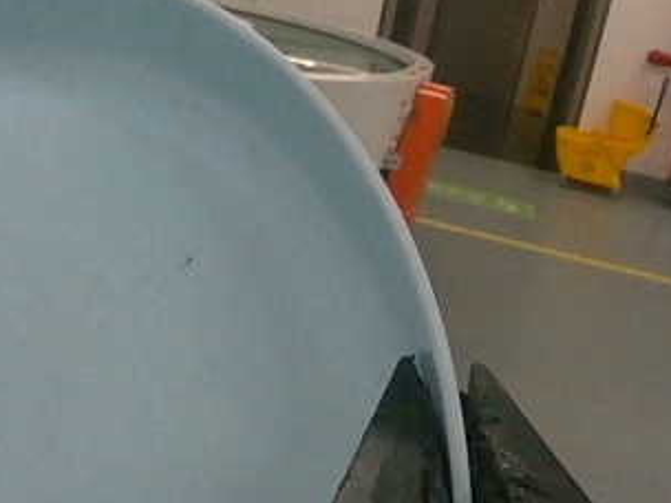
Prompt: Can you tell me whether the blue tray at [16, 349] or the surface at [422, 373] is closer to the camera?
Response: the surface at [422, 373]

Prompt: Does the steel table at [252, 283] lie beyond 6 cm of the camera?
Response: This photo doesn't show any steel table.

Prompt: what is distance of the surface at [16, 27] to the camera
[centimeters] No need to be exact.
Response: 14 cm from the camera.

Prompt: Work out how far the surface at [310, 437] is from the camera's viewpoint. [centimeters] No need to be exact.
Response: Its depth is about 10 cm.

